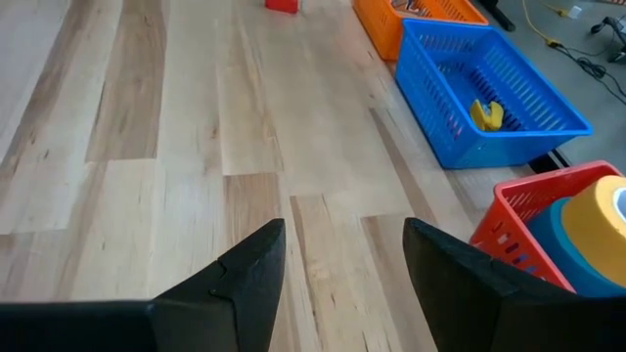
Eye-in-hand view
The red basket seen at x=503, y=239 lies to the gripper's right.
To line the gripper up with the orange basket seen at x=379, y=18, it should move 5.3 centimetres to the right and 9.6 centimetres up.
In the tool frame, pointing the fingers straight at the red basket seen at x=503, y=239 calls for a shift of 10.0 centimetres to the right and 4.6 centimetres down.
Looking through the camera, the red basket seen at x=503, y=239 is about 19.0 centimetres away.
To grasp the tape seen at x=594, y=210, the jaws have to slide right.
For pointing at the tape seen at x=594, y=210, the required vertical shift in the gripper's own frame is down.
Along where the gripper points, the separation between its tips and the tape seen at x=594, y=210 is 5.7 centimetres.
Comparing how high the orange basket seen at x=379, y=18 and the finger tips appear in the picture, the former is higher.
